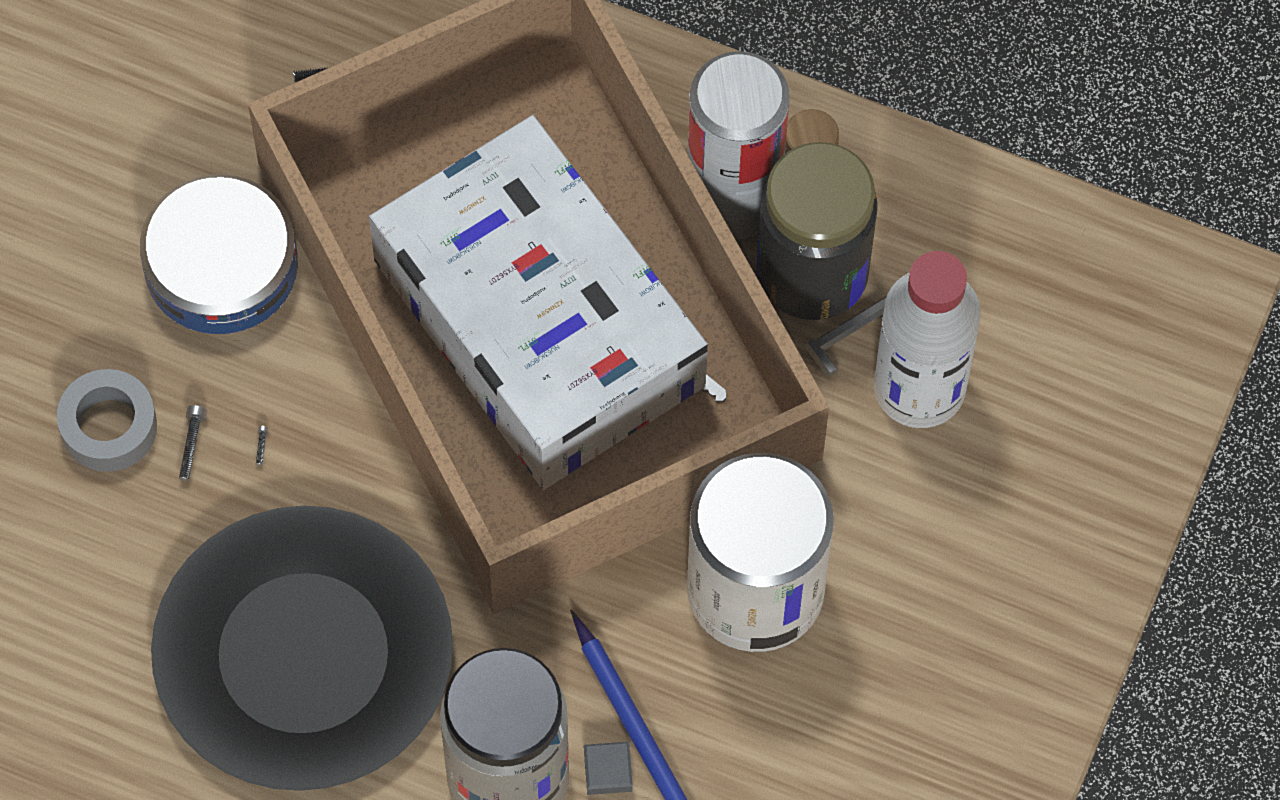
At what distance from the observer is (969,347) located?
7.584ft

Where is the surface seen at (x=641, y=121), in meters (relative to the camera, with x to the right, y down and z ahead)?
(0.001, -0.153, 2.403)

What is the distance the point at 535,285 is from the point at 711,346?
116mm

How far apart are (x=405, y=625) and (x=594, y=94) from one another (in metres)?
0.335

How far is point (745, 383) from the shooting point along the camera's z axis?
7.861 feet

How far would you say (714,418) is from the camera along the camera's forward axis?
2388mm

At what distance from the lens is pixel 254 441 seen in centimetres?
238.4

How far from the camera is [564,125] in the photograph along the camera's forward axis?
8.057 feet

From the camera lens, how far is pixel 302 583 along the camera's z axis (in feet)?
7.705

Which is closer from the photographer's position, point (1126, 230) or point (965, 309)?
point (965, 309)

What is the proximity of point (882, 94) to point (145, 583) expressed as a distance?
1.068 metres

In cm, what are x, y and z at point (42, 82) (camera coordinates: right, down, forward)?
(-33.7, -17.9, 246.7)

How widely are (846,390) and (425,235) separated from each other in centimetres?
24.7

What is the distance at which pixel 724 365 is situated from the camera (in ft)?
7.874

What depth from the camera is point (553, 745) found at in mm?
2206
